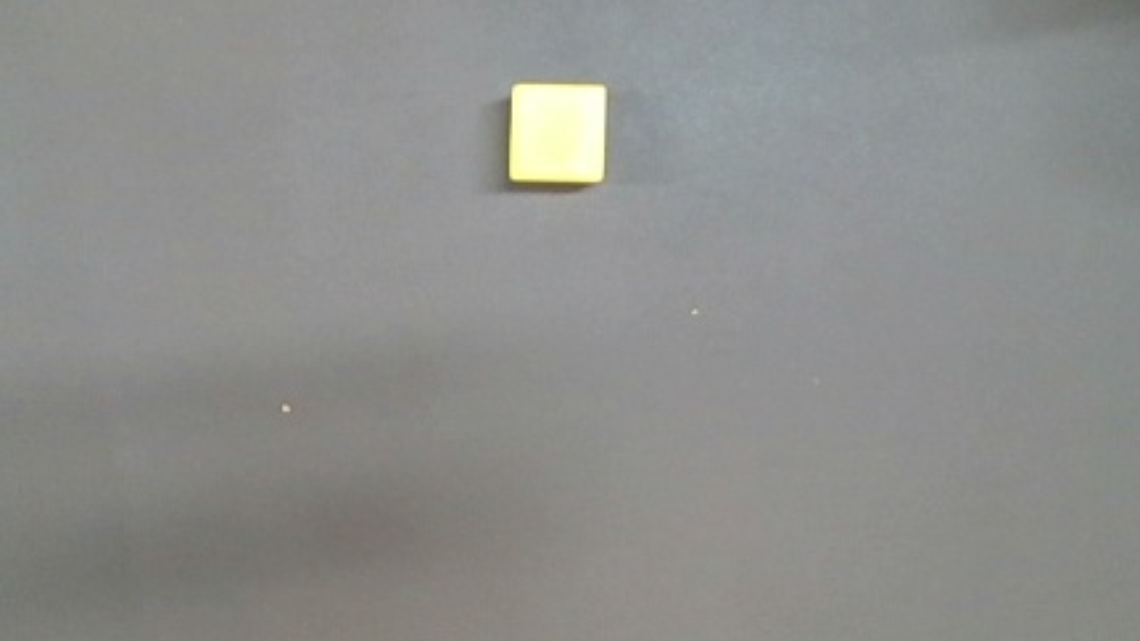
Edge to edge, how wide is the block? In inches, please. Tell me briefly.

Something like 2.1 inches.

Compute the depth of the block in camera coordinates. In inches, please. Tell me briefly.

Close to 21.1 inches.

